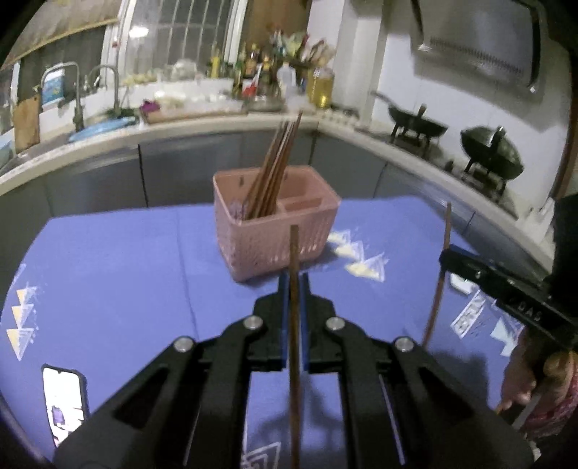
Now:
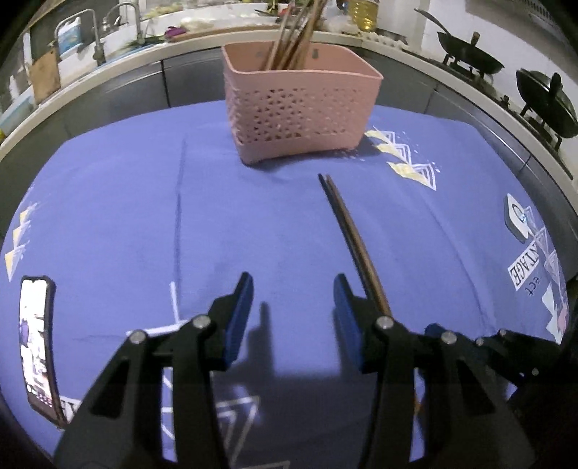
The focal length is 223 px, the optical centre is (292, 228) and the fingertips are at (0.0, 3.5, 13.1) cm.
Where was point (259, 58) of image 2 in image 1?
[243, 189]
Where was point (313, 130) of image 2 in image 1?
[287, 254]
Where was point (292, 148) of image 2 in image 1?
[272, 268]
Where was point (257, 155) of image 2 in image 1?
[246, 275]
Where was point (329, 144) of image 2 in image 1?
[299, 259]
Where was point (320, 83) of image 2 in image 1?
[294, 222]
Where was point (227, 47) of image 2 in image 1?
[218, 180]
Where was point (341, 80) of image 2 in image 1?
[309, 217]
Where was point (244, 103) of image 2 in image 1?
[238, 244]
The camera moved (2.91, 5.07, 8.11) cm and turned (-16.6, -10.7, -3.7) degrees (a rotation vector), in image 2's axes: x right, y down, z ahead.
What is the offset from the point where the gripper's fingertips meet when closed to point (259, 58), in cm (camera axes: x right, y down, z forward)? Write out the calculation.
Same point in image 1: (243, 189)
Lens distortion: too large to triangulate
Depth by eye ≈ 20.1 cm
Right of the camera ≈ -3.9 cm
Down from the camera ≈ -19.6 cm
From the fingertips = (right, down, depth) - fingertips = (-3.9, -19.6, 20.1) - (0.0, 3.5, 13.1) = (-3.9, -23.1, 7.0) cm
Between the fingers? no
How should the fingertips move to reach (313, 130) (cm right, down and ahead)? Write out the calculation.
Same point in image 1: (287, 254)
Lens distortion: too large to triangulate
Depth by eye ≈ 21.8 cm
Right of the camera ≈ 2.1 cm
Down from the camera ≈ -10.2 cm
From the fingertips = (right, down, depth) - fingertips = (2.1, -10.2, 21.8) - (0.0, 3.5, 13.1) = (2.1, -13.7, 8.7) cm
Between the fingers? no
